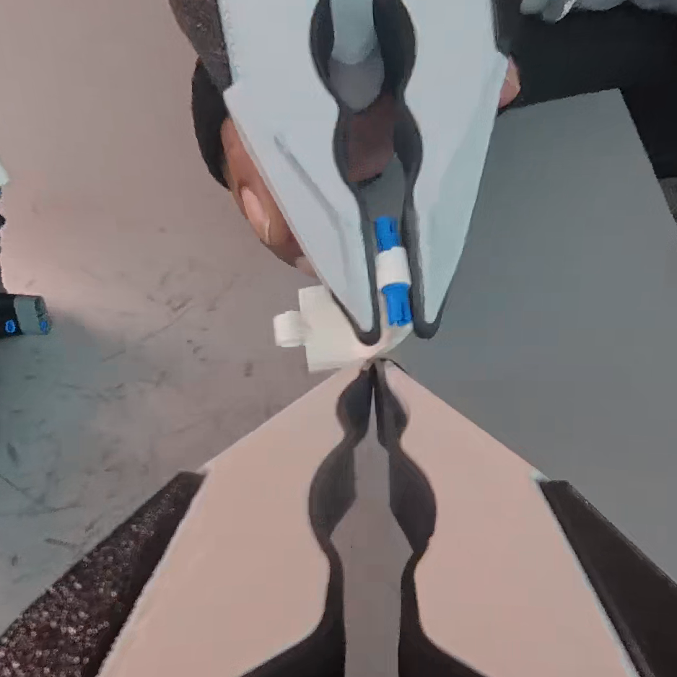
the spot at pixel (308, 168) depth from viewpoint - 13.4 cm
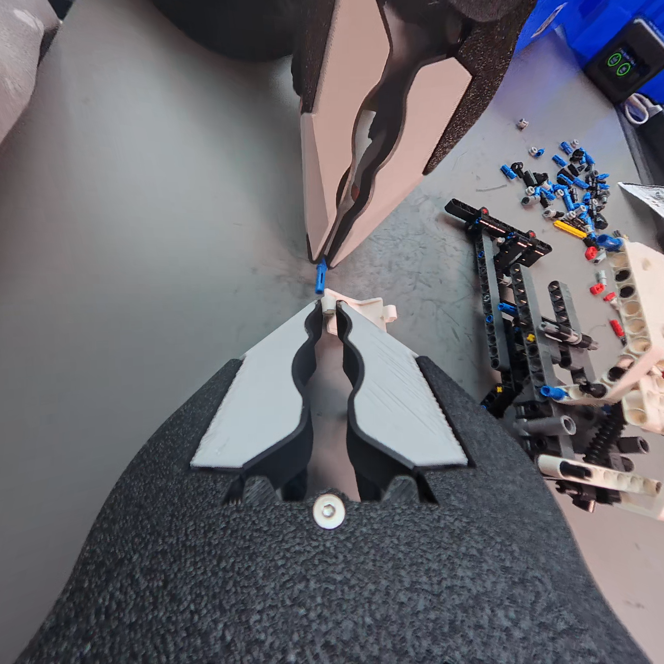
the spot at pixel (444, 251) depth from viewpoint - 20.8 cm
